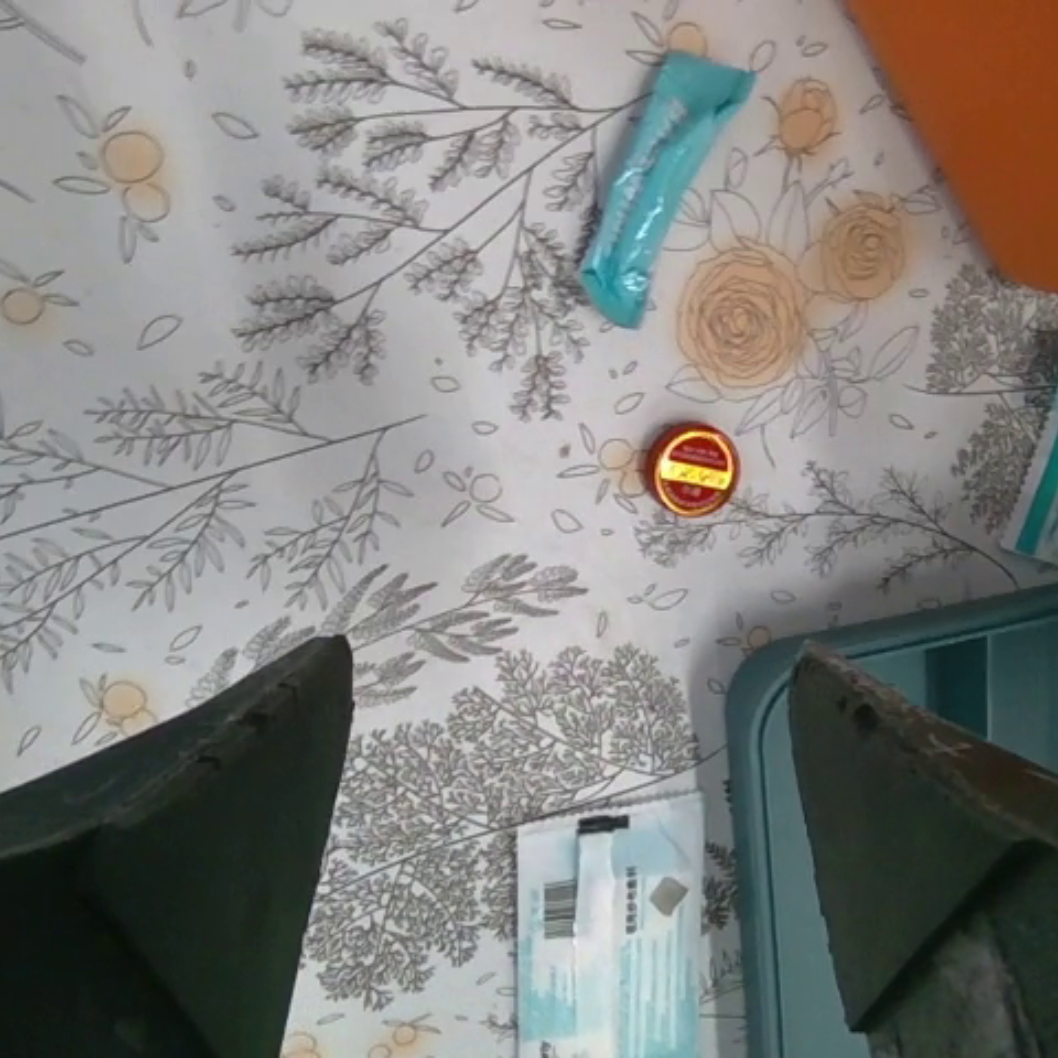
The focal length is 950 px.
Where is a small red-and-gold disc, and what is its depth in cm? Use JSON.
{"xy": [693, 468], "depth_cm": 25.9}
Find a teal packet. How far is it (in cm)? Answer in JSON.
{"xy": [699, 93], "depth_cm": 24.0}
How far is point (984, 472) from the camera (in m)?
0.294
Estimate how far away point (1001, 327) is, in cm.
28.5
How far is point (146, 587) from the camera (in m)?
0.235
